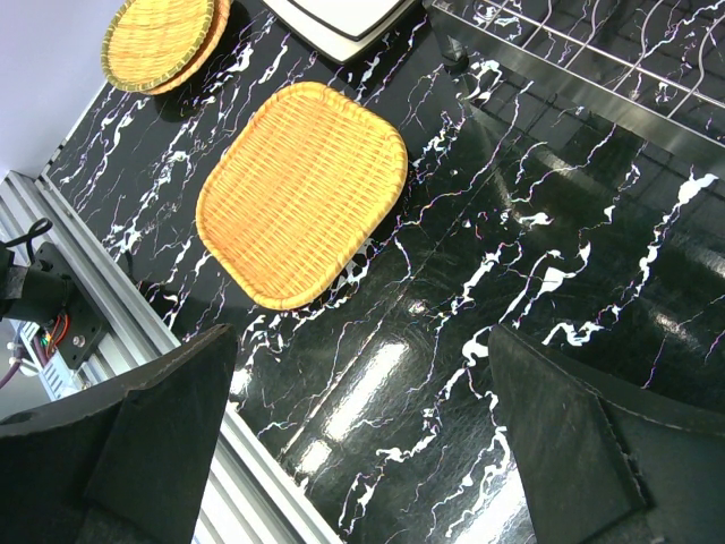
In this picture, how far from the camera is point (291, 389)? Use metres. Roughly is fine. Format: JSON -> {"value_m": 0.39}
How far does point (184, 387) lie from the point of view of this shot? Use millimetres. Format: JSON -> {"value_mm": 107}
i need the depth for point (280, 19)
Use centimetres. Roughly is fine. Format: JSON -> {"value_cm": 50}
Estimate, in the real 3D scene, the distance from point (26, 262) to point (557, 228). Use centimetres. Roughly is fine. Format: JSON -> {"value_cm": 67}
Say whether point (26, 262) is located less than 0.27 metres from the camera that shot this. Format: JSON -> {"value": false}
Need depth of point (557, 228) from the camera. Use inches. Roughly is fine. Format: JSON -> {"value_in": 13}
